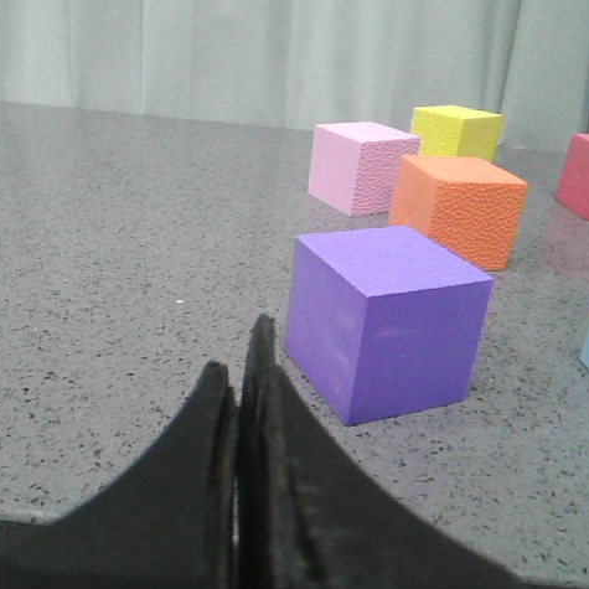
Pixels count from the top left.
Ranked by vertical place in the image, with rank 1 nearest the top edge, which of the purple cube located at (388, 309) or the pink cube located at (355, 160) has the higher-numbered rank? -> The purple cube.
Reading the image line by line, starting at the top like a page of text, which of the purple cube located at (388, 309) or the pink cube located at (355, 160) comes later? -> The purple cube.
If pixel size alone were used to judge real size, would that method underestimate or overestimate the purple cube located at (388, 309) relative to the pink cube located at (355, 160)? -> Overestimate.
